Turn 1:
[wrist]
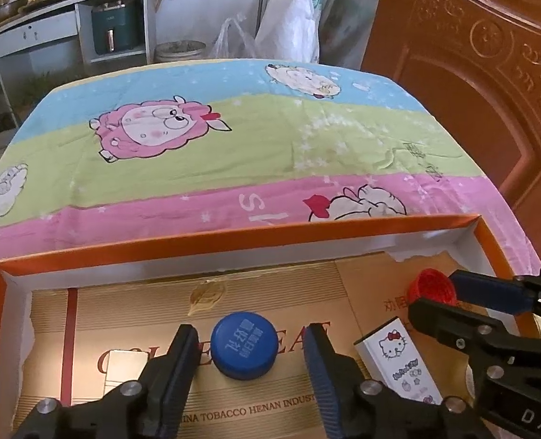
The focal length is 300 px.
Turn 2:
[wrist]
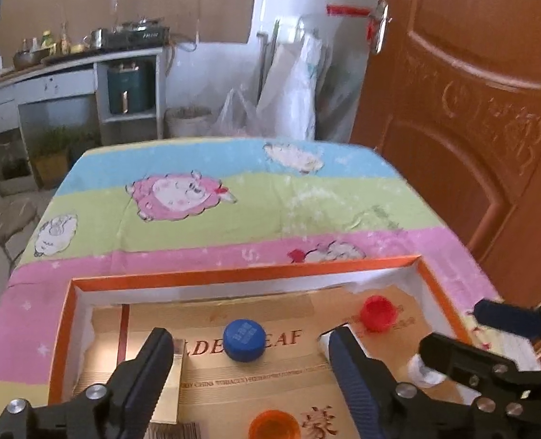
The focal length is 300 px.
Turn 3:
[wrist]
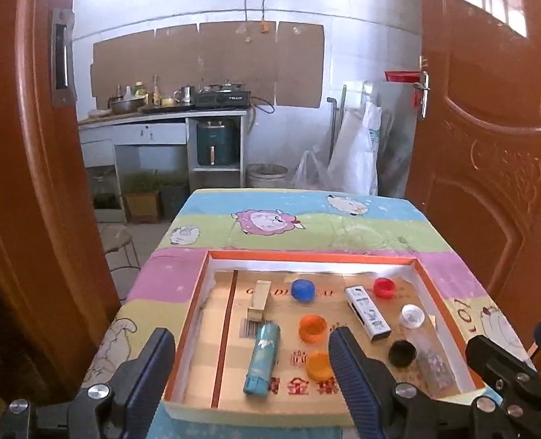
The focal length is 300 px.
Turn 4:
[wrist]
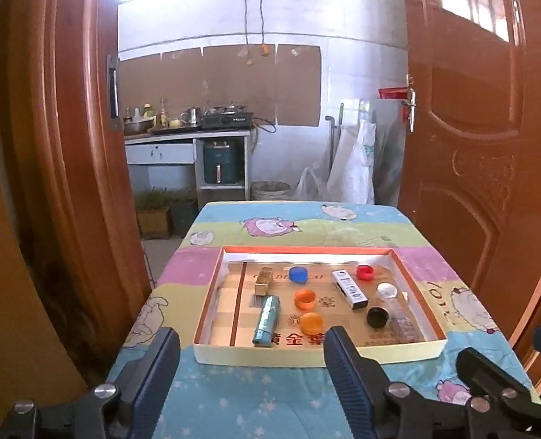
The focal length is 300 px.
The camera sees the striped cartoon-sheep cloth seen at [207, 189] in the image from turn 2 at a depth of 0.355 meters.
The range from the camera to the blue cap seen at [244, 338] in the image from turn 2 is 0.181 meters.
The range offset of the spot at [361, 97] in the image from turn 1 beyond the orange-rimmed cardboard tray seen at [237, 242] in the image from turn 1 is 0.208 meters.
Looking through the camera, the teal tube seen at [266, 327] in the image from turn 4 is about 0.336 meters away.
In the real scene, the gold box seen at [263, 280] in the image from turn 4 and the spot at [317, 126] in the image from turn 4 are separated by 2.004 meters, point to point.
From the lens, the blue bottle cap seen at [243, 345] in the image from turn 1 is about 0.112 meters away.
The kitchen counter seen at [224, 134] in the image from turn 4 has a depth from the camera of 1.698 meters.
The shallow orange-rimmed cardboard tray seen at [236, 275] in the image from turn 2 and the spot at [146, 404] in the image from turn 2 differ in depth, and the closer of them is the spot at [146, 404] in the image from turn 2.
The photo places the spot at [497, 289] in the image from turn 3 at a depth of 0.585 meters.
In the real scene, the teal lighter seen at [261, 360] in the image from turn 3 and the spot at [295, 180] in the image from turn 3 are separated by 1.227 meters, point to point.
